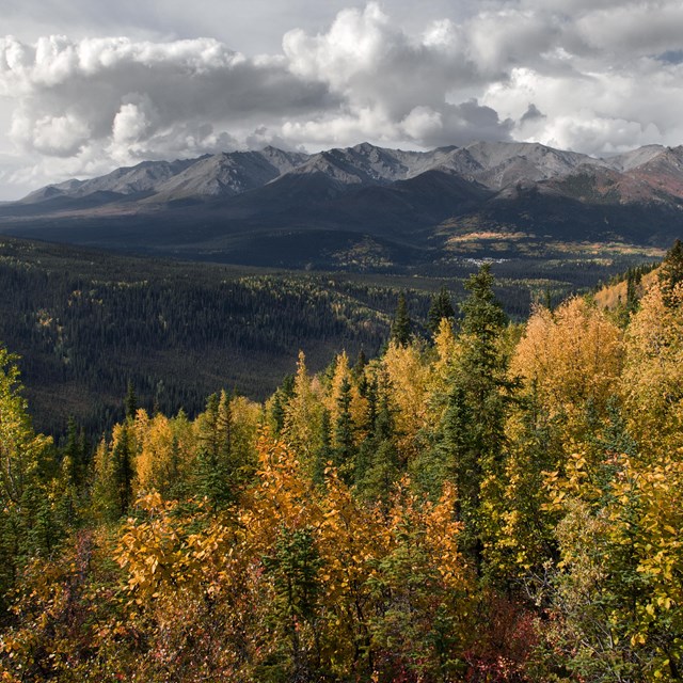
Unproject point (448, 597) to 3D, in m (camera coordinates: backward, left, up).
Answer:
(-15.23, -3.31, -7.90)

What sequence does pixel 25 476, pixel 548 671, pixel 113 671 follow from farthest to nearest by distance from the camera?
1. pixel 25 476
2. pixel 548 671
3. pixel 113 671

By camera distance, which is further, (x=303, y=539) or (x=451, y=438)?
(x=451, y=438)

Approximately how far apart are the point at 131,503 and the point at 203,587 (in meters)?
58.5

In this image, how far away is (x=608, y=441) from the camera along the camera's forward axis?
2034 cm

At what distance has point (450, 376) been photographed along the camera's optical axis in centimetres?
2733

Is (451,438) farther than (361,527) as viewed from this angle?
Yes

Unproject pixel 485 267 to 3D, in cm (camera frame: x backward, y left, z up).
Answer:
(-2780, -809, 418)

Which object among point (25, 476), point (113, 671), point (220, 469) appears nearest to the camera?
point (113, 671)

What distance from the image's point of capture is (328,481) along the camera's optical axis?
16234mm

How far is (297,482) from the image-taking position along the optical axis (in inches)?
608

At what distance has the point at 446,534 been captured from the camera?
17062 mm

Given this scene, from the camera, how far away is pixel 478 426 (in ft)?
83.0

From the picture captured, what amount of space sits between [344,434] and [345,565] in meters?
37.0

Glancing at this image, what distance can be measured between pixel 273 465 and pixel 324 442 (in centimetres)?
3888

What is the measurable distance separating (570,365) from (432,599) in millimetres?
27910

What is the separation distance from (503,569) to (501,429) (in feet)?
23.1

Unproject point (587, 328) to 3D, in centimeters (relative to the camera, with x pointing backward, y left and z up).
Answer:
(-3978, -1985, 108)

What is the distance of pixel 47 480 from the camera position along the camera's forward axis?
68062mm

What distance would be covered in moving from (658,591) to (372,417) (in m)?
44.2

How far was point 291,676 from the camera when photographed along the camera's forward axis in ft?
38.4

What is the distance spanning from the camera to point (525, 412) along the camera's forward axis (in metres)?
29.1

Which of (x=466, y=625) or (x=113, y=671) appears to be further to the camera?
(x=466, y=625)
